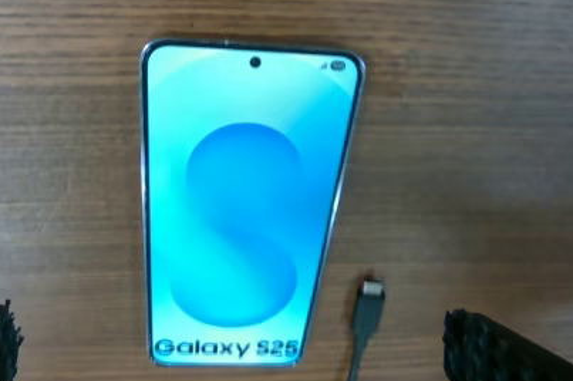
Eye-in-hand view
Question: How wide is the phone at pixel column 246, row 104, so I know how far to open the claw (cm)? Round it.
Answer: 7 cm

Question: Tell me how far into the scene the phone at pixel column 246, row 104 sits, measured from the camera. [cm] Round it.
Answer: 15 cm

